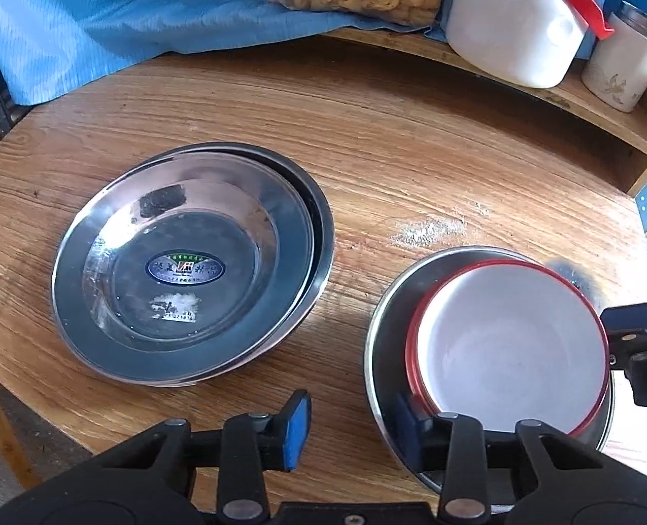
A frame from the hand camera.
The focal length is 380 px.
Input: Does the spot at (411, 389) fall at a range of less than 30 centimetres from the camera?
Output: Yes.
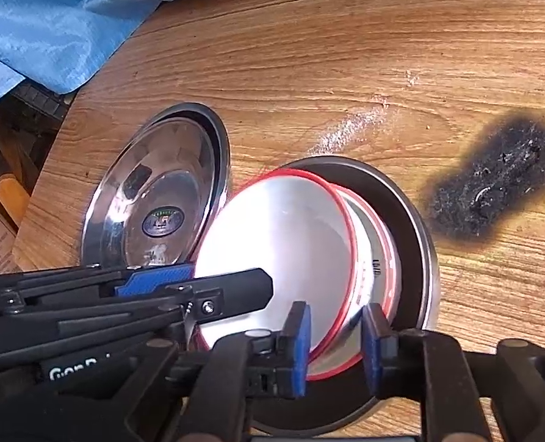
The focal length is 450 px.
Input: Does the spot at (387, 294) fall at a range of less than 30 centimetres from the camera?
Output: Yes.
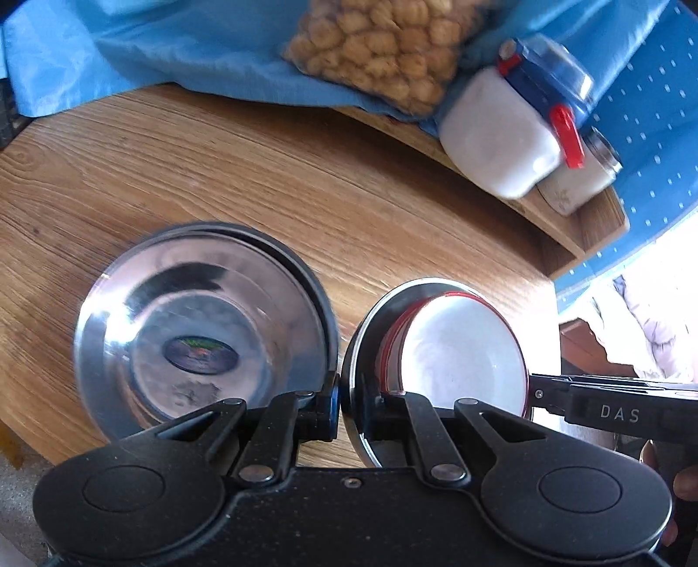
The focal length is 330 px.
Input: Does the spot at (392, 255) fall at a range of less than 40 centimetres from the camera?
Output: Yes.
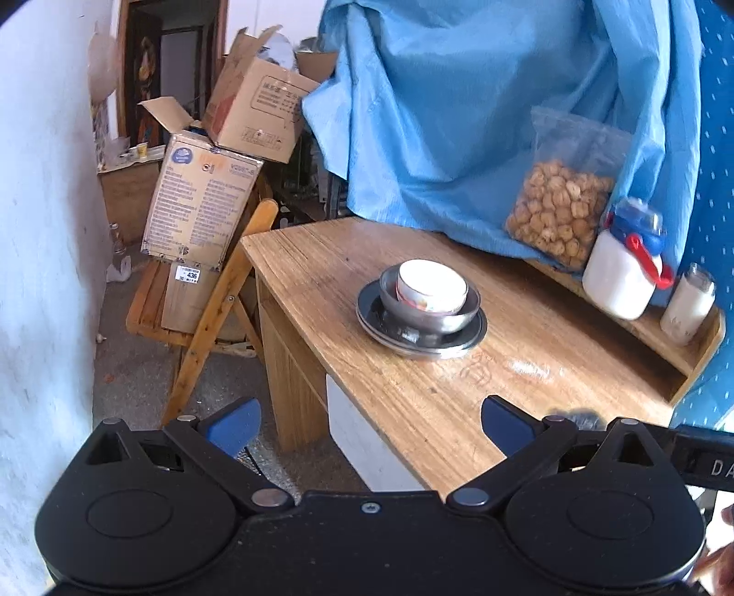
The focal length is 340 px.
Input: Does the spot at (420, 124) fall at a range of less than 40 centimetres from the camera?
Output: No.
